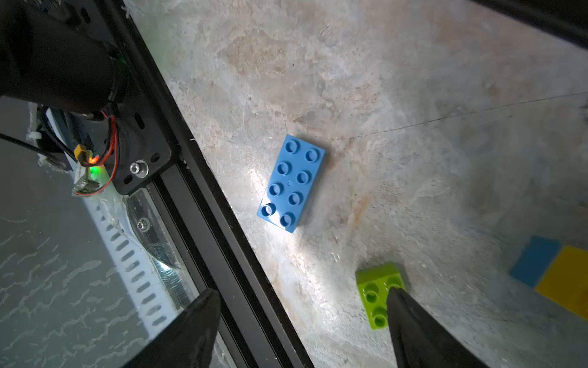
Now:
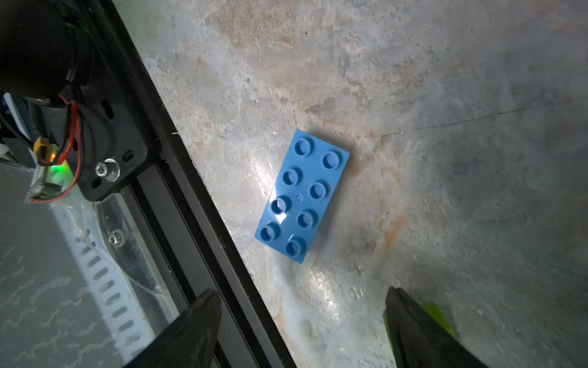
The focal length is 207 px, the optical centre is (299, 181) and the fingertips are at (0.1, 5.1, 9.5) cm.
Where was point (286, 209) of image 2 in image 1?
[280, 192]
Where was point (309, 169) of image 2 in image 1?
[296, 162]
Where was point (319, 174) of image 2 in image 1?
[304, 166]
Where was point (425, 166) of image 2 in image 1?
[381, 159]
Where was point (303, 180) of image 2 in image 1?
[292, 170]
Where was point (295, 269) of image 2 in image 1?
[288, 242]
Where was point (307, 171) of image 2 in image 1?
[295, 163]
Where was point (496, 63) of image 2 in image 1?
[425, 86]
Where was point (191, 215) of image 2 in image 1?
[205, 203]
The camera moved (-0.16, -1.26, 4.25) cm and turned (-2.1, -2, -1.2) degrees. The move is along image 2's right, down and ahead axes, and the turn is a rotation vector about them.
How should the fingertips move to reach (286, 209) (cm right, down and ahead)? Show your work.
Same point in image 1: (280, 192)
Lens distortion: small
With the camera's turn undone = (280, 192) rotated by (2.1, 2, 1.2) degrees = (287, 184)
Shift in y = 184 − 209 = -25 px
Pixels from centre = 184 − 181 = 3 px
Depth = (focal length × move down − pixels from centre × move ahead) ÷ shift = (207 × (-1.26) − 3 × 4.25) ÷ (-25) = (-260.82 − 12.75) ÷ (-25) = -273.57 ÷ (-25) = 10.9 cm
Right of the camera = (x − centre x) × depth ÷ focal length = (286 − 299) × 10.9 ÷ 207 = -0.7 cm
Down from the camera = (y − centre y) × depth ÷ focal length = (209 − 181) × 10.9 ÷ 207 = 1.5 cm
From the fingertips = (right, down, depth) − fingertips = (-0.7, 1.5, 10.9) − (0.1, 5.1, 9.5) = (-0.8, -3.6, 1.4) cm
Between the fingers? no
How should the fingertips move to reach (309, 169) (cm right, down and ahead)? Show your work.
Same point in image 1: (296, 162)
Lens distortion: small, but non-square pixels can throw off triangulation
Estimated depth ≈ 11.2 cm
Right of the camera = (x − centre x) × depth ÷ focal length = (309 − 299) × 11.2 ÷ 207 = 0.5 cm
Down from the camera = (y − centre y) × depth ÷ focal length = (169 − 181) × 11.2 ÷ 207 = -0.6 cm
From the fingertips = (right, down, depth) − fingertips = (0.5, -0.6, 11.2) − (0.1, 5.1, 9.5) = (0.4, -5.7, 1.7) cm
Between the fingers? no
